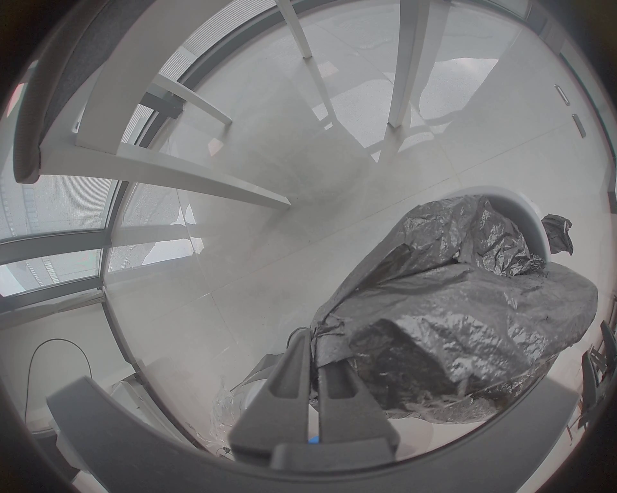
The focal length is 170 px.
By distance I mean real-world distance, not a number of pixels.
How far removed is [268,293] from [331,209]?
0.283 metres

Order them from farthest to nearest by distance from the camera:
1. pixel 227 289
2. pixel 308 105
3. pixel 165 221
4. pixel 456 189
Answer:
pixel 165 221 > pixel 227 289 > pixel 308 105 > pixel 456 189

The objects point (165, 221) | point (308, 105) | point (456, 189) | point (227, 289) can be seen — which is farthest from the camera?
point (165, 221)

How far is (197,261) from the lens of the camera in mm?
535

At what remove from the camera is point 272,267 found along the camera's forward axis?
1.434 ft

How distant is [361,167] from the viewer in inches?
13.39

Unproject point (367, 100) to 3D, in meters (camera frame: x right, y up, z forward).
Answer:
(0.147, 0.360, 0.310)

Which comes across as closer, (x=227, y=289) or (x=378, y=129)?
(x=378, y=129)

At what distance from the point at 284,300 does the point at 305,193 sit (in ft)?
0.936

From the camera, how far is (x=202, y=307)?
0.557 metres

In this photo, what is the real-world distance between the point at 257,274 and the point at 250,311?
13.0cm

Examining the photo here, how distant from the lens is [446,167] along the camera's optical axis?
27.9 cm

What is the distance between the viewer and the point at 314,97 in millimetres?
347

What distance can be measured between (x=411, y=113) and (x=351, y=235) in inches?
13.23

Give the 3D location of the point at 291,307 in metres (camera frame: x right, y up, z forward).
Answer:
(-0.044, -0.162, 0.434)

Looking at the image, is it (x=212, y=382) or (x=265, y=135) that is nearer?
(x=265, y=135)

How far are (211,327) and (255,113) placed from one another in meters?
0.763

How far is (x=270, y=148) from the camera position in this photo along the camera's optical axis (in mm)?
401

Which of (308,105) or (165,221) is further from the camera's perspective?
(165,221)

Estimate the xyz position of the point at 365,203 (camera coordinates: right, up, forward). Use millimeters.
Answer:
(126, 95, 348)

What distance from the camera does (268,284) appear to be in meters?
0.448

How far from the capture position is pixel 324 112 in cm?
34.7

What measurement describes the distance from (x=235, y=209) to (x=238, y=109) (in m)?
0.338
